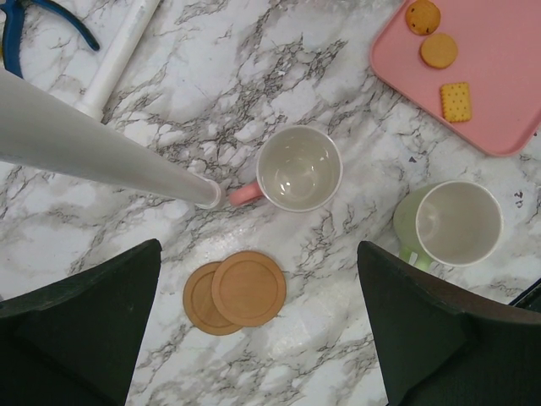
1. In the camera image, which one lacks the other on its right side: the pale green mug at 448,222 or the pink mug at 299,169?
The pale green mug.
2. Which side border of the image, right or left, has more space between it and the pale green mug at 448,222?
Left.
3. Sorting detections by x descending, would the square cracker at 455,93 come before or after an object sitting exactly at the image centre?
Before.
4. Which side of the pink mug at 299,169, left or right in the image, would need padding to protect it from a sideways knock against the square cracker at 455,93?
Right.
